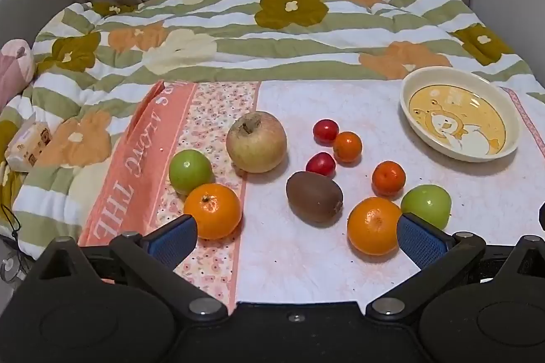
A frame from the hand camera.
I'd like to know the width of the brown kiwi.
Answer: The physical width of the brown kiwi comes out to 0.061 m.
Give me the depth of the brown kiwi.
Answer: The camera is separated from the brown kiwi by 0.315 m.
